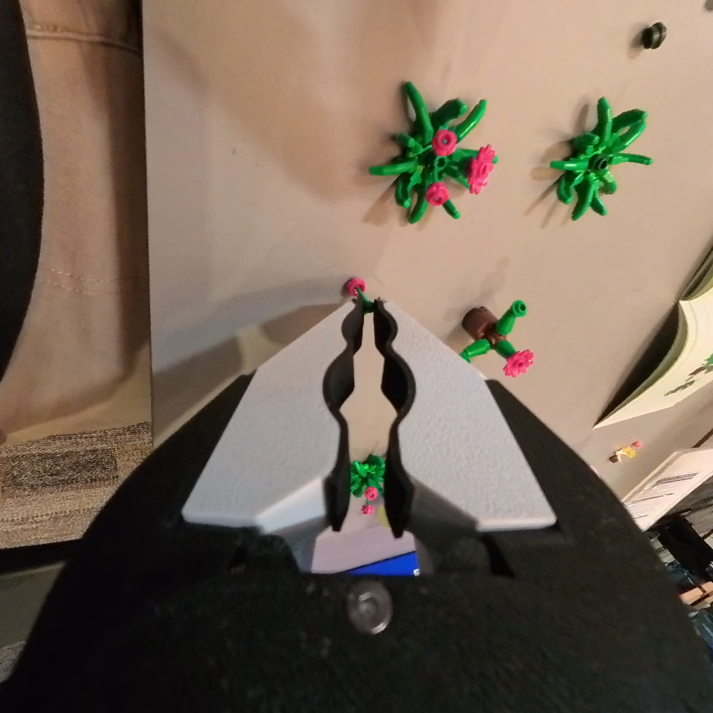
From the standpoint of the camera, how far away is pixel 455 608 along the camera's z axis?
0.167ft

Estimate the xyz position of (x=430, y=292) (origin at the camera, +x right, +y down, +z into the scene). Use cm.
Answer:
(3.5, -3.0, 17.8)

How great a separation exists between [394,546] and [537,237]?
286 millimetres

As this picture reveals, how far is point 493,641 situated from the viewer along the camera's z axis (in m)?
0.05

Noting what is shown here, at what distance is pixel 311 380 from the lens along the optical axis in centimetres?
9.4

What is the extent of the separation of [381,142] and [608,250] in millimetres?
144

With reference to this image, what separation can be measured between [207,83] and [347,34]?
42 millimetres

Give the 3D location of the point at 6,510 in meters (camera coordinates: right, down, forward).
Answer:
(-0.857, 0.373, 1.019)

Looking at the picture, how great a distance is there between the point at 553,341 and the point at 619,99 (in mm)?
129

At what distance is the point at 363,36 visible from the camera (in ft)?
0.35

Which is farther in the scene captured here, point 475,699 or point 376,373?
point 376,373

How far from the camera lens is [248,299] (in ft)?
0.49

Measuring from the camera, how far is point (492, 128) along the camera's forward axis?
137 millimetres

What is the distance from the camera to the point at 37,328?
0.16 metres

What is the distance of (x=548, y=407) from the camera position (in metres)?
0.28

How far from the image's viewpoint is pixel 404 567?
362mm

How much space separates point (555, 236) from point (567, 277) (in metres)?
0.03

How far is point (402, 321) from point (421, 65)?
81 millimetres

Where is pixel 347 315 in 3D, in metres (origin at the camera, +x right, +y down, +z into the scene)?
(-0.002, -0.013, 0.120)
